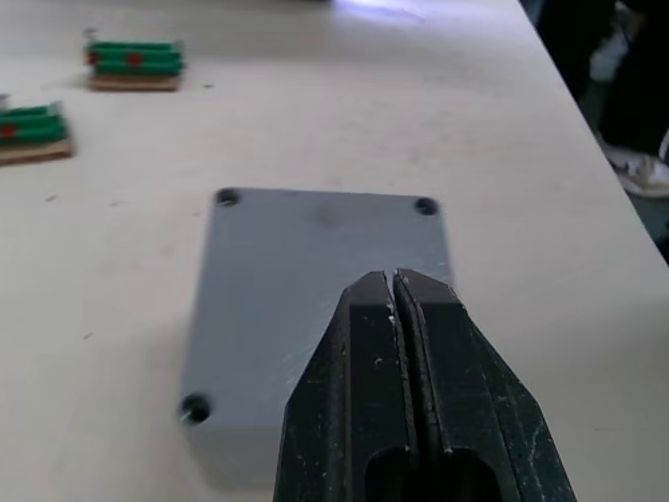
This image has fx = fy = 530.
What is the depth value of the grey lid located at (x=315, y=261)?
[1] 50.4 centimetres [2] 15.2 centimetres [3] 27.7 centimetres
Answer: 2
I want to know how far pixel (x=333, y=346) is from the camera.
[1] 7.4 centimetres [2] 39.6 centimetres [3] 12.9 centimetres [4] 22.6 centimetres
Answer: 1
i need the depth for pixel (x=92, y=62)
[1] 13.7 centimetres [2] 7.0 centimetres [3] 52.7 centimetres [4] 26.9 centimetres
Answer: 4
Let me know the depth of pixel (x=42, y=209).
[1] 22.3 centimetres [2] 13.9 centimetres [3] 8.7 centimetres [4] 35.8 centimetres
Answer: 1
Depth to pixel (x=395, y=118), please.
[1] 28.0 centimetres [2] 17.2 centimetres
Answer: 1
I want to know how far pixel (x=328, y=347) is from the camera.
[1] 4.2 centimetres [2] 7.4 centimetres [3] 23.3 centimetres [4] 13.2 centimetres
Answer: 2
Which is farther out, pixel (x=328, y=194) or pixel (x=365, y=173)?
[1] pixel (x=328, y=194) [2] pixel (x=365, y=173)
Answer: 2
